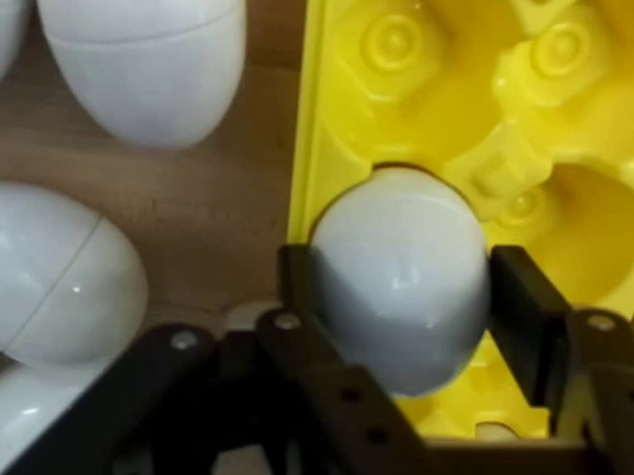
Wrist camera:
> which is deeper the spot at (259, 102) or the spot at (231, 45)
the spot at (259, 102)
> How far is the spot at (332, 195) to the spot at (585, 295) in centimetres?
7.3 cm
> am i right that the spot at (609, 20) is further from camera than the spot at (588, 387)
yes
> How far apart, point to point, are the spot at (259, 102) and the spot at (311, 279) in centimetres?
6.4 cm
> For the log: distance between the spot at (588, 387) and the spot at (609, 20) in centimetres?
9.2 cm
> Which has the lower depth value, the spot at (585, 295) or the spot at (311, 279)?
the spot at (311, 279)
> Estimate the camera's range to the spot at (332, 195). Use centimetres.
15.7 cm
